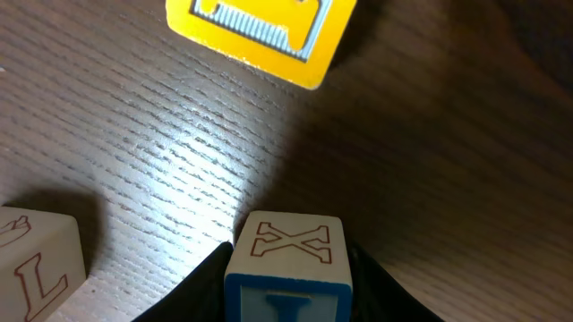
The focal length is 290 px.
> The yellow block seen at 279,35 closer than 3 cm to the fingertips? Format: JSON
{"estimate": false}
